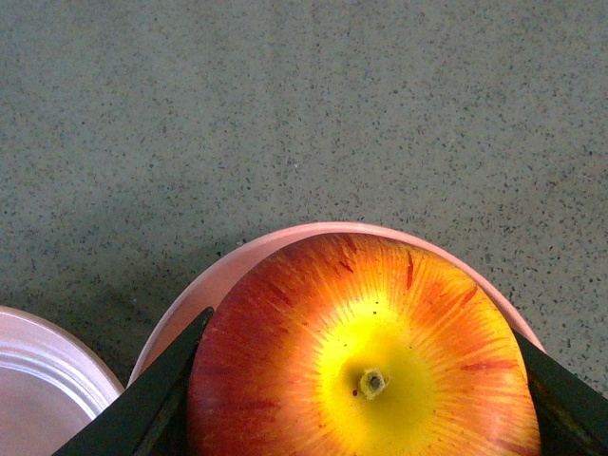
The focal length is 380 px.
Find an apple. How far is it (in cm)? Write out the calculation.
Pixel: (355, 344)
Edge pixels: (199, 344), (517, 344)
Size in pixels = 517 − 199 = 318 px
Actual size ≈ 6.1 cm
Distance from the camera = focal length × actual size ÷ size in pixels = 380 × 6.1 ÷ 318 = 7.3 cm
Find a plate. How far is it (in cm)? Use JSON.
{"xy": [55, 384], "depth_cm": 14.9}
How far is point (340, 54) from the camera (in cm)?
26.5
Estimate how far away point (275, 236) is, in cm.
13.7
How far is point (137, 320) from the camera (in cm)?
17.6
